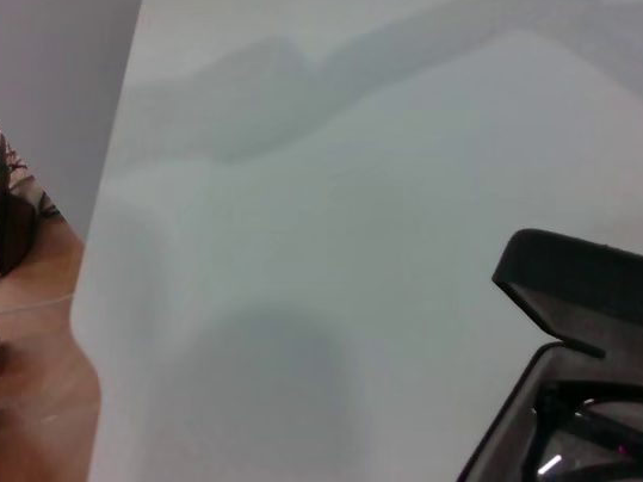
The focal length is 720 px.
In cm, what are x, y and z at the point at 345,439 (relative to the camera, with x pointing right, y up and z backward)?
(0.8, -6.5, -23.7)

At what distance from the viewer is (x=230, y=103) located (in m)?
0.397

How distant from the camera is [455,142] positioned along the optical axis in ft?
1.073

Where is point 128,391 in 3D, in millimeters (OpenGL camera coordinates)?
(-73, -57, -274)

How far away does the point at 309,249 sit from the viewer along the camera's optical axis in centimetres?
30.2

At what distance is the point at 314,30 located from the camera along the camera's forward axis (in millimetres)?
430

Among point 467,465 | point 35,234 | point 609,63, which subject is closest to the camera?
point 467,465

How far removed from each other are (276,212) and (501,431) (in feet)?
0.480

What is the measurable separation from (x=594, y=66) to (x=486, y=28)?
6.9cm

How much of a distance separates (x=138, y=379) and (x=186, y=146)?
14.5 cm

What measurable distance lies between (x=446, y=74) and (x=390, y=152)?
0.061m

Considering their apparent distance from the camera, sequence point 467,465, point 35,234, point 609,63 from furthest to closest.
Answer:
point 35,234 > point 609,63 > point 467,465

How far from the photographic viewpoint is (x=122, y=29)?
1.974 feet

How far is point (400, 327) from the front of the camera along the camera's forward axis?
0.263 m

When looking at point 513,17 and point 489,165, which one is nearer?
point 489,165

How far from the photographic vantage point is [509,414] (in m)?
0.223

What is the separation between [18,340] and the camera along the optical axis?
1.472 m

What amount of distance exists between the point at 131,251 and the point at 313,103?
0.398ft

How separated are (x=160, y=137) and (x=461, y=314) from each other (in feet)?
0.678

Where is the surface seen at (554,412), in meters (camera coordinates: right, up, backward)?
(0.072, -0.053, -0.223)

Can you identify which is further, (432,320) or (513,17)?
(513,17)

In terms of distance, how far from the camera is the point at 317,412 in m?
0.247

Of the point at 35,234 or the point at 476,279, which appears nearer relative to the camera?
the point at 476,279
